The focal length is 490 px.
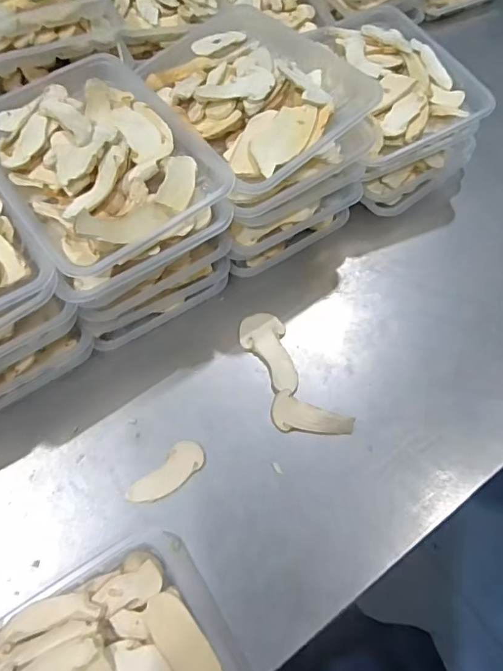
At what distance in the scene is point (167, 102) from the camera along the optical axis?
39.0 cm

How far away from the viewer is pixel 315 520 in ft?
1.21

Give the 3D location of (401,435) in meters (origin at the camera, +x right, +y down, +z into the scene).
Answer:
(0.119, 0.079, 0.395)

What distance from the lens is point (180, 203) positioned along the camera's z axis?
0.33 m

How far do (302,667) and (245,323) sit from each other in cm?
28.6

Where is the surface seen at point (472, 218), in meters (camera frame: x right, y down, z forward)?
(0.222, -0.118, 0.489)

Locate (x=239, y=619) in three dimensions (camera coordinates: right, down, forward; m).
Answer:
(-0.009, 0.192, 0.338)

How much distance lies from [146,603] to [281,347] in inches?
8.46

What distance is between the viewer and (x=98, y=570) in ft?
1.12

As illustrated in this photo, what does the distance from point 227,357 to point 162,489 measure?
119mm

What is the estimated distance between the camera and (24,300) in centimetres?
31.3

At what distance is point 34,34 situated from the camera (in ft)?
1.33

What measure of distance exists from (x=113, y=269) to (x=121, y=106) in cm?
13.7

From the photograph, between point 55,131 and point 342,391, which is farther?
point 342,391

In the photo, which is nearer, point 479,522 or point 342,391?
point 342,391

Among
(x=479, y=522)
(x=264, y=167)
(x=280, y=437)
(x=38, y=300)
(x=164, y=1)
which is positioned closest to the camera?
(x=38, y=300)

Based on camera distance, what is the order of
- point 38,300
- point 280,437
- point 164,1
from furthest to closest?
point 164,1, point 280,437, point 38,300

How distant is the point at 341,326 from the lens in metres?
0.44

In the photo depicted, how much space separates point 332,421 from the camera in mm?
392

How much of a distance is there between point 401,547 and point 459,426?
10.6 cm

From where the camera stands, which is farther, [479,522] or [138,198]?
[479,522]

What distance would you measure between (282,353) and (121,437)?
149 millimetres

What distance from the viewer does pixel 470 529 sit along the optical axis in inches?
40.54
